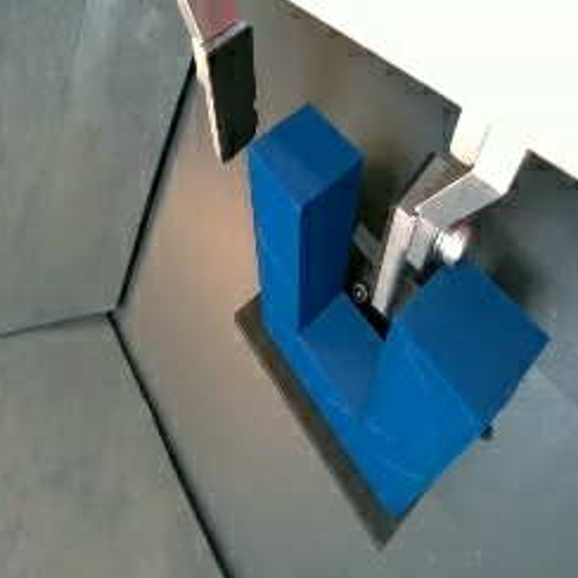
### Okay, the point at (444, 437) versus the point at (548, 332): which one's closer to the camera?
the point at (444, 437)

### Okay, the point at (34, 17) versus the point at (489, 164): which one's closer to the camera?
the point at (489, 164)

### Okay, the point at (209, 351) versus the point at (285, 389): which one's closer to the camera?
the point at (285, 389)

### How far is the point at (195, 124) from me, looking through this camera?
29.0 centimetres

